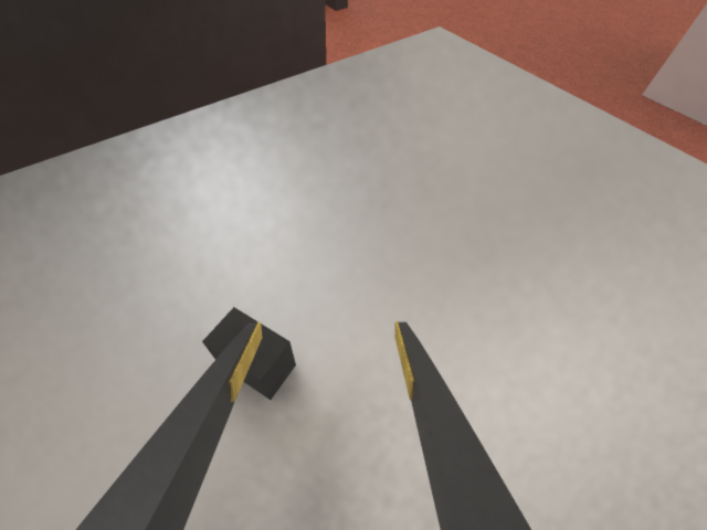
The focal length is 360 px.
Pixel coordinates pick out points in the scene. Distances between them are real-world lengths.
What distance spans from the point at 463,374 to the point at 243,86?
0.618 metres

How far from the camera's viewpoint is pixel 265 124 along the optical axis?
32.5cm

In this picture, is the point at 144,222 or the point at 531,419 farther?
the point at 144,222

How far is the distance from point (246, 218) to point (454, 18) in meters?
2.265

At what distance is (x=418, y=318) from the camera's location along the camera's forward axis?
21.9 cm

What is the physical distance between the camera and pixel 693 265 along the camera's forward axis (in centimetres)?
25.0

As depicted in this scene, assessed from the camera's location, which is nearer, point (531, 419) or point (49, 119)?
point (531, 419)

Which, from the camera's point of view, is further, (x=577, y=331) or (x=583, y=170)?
(x=583, y=170)

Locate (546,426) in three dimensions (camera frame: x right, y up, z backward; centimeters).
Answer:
(9.8, -8.2, -18.6)

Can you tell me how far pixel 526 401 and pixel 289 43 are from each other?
661 mm

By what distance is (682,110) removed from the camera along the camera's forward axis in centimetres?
150.9

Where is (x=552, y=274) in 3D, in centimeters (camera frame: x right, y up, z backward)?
(13.2, -0.6, -24.1)

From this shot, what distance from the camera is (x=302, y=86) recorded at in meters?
0.363

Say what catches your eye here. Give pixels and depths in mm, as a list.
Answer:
- block (266,359): 168 mm

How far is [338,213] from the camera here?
0.266m

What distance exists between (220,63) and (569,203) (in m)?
0.553

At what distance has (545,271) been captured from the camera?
9.55 inches

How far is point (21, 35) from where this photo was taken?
1.380 feet
